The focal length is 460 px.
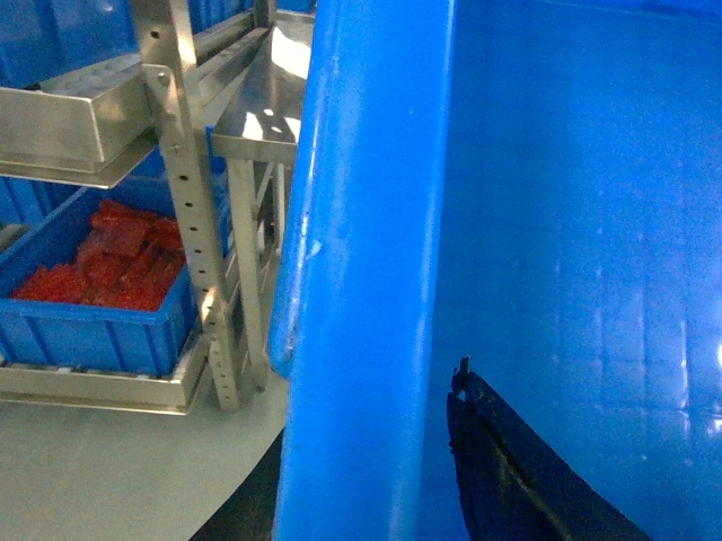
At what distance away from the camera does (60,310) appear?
2.522 feet

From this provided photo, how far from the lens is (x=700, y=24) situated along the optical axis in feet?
0.803

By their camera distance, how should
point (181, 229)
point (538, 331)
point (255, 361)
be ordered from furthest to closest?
point (255, 361) > point (181, 229) > point (538, 331)

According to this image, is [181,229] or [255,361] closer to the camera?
[181,229]

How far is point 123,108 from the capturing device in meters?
0.542

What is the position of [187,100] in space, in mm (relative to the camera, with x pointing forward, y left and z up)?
(606, 246, 242)

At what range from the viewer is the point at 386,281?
0.207 feet

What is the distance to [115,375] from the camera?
83.7cm

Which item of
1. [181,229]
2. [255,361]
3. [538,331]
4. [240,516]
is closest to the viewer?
[240,516]

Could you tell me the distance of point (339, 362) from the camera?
0.061 m

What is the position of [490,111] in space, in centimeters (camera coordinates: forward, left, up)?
(23.0, -6.0, 8.7)

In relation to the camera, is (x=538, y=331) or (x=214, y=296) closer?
(x=538, y=331)

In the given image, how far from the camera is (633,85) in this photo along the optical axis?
241mm

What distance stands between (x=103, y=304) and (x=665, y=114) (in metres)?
0.956

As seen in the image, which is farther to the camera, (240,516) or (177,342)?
(177,342)

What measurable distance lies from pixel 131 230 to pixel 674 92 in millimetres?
1082

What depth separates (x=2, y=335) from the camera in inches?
31.43

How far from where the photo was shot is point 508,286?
21.6 cm

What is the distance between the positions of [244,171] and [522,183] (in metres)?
0.656

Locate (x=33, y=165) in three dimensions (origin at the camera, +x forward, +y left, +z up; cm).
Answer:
(52.4, 39.3, 13.5)

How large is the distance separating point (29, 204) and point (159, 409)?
0.677 metres

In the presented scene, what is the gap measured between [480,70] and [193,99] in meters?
0.517

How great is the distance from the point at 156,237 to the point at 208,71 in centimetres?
46.3
